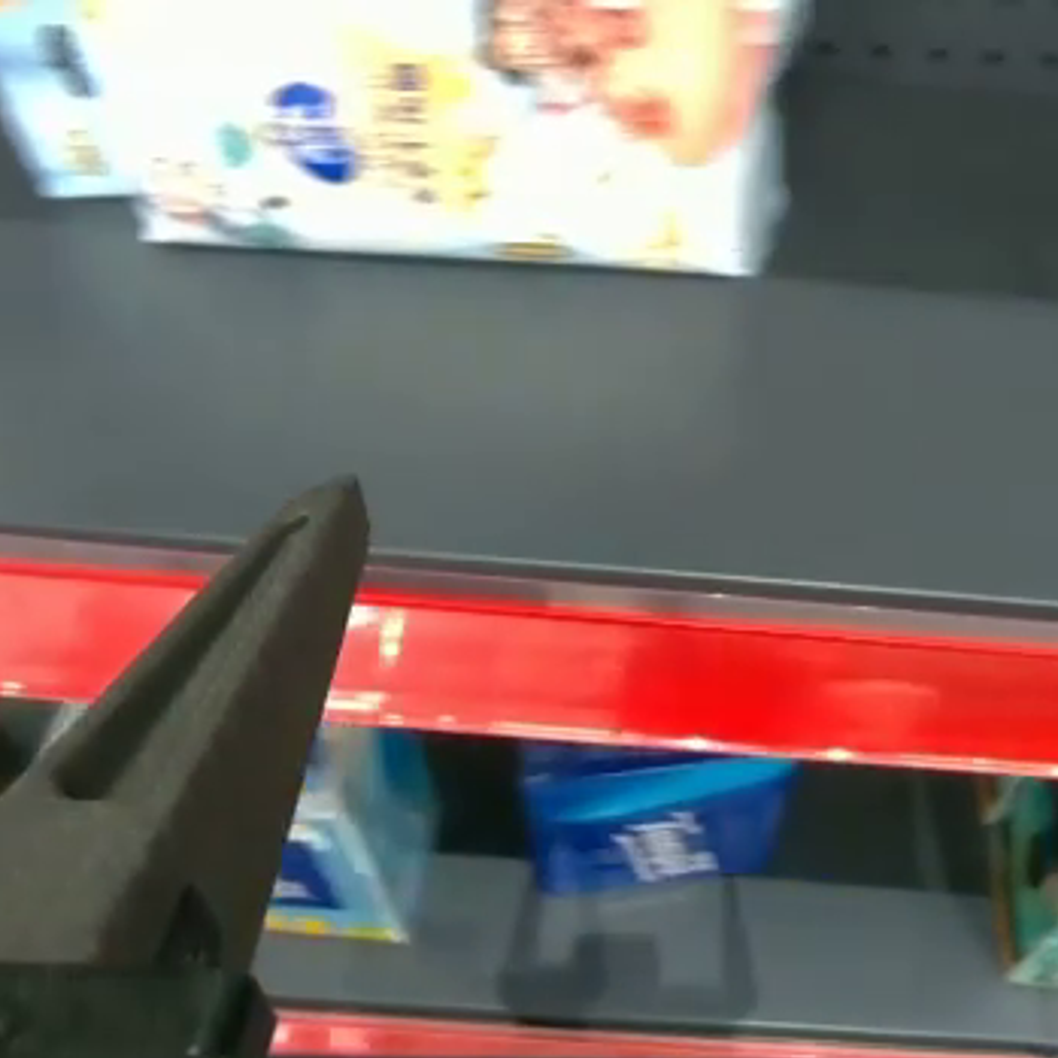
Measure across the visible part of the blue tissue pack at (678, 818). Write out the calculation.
Real size ≈ 14.3 cm
Endpoints: (529, 818), (780, 818)
Size in pixels = 780 - 529 = 251 px
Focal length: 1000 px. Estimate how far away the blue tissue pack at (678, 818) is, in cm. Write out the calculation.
Depth = focal length * real size / size in pixels = 1000 * 14.3 / 251 = 57.0 cm
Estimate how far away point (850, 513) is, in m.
0.275
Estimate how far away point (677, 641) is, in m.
0.250
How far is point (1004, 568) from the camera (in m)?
0.265
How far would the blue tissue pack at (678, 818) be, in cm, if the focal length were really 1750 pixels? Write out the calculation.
Depth = focal length * real size / size in pixels = 1750 * 14.3 / 251 = 99.7 cm
